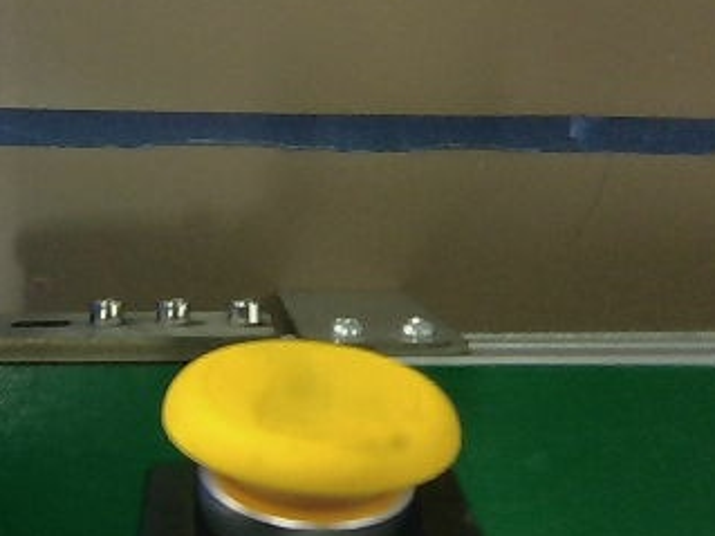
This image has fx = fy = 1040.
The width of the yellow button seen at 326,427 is 4.1 centimetres.
